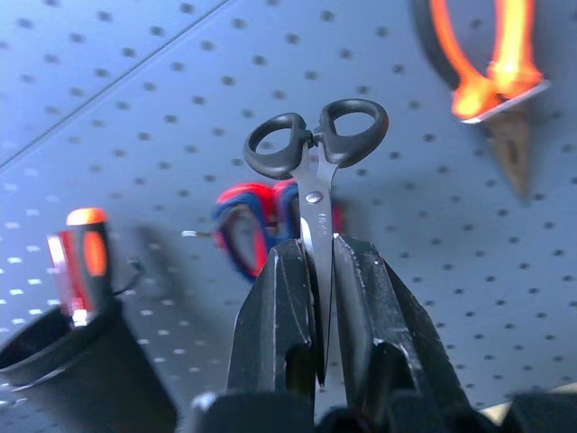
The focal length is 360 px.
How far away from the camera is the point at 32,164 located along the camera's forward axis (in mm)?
264

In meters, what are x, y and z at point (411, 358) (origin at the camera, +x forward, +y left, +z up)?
(0.062, -0.021, -0.024)

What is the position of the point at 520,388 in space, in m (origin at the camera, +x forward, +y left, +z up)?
(0.295, -0.192, -0.142)

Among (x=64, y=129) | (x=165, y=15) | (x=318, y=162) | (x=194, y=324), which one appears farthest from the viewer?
(x=194, y=324)

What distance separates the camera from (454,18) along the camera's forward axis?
7.77 inches

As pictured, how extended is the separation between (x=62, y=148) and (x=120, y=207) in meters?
0.06

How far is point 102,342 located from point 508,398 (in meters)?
0.32

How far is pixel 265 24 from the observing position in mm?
210

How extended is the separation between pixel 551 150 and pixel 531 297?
0.11 meters

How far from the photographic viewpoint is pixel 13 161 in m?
0.27

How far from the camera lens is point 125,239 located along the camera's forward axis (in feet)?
0.90

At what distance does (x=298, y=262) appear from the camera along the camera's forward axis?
0.08m

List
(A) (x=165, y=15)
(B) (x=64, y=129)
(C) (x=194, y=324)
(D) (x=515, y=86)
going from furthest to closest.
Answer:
(C) (x=194, y=324), (B) (x=64, y=129), (A) (x=165, y=15), (D) (x=515, y=86)

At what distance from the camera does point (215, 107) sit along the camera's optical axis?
9.12 inches

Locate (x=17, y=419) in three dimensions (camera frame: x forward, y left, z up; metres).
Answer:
(0.366, 0.284, -0.208)

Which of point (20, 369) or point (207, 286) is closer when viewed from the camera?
point (20, 369)

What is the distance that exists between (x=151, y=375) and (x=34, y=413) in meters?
0.22

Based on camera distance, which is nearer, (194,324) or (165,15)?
(165,15)

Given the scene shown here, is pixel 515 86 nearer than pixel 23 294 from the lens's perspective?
Yes

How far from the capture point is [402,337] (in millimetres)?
65

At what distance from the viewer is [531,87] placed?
0.608 feet

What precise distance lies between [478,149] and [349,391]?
19.8cm

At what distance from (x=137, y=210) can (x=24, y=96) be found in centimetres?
10.9
